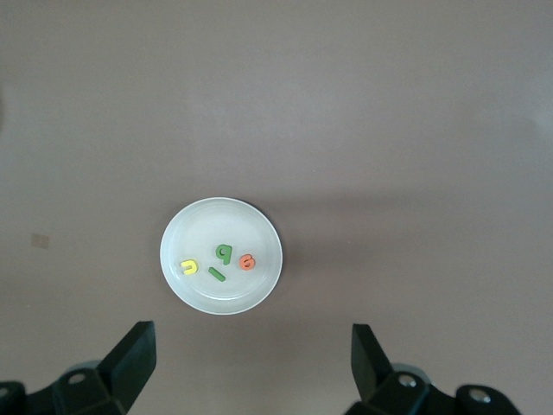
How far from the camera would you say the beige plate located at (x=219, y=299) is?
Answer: The beige plate located at (x=219, y=299) appears at a camera distance of 570mm.
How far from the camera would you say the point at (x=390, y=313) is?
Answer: The point at (x=390, y=313) appears at a camera distance of 575mm.
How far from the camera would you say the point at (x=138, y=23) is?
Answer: The point at (x=138, y=23) appears at a camera distance of 510mm.
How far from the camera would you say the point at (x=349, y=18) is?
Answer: The point at (x=349, y=18) appears at a camera distance of 501mm.
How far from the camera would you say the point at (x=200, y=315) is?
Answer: The point at (x=200, y=315) appears at a camera distance of 585mm.
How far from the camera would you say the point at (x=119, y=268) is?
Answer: The point at (x=119, y=268) appears at a camera distance of 575mm.
